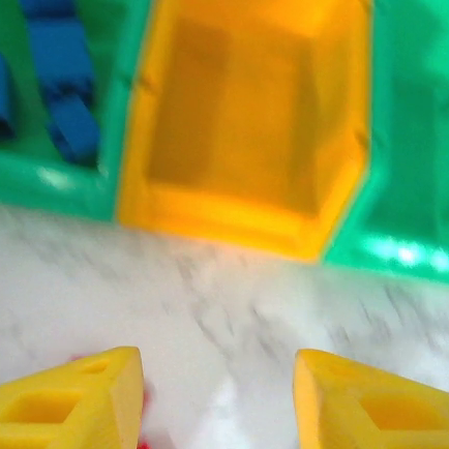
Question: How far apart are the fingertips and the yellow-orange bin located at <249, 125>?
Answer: 22.1 cm

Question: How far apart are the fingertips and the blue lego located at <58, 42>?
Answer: 22.0 cm

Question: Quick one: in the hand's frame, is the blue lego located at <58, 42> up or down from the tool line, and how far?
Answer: up by 5.9 cm

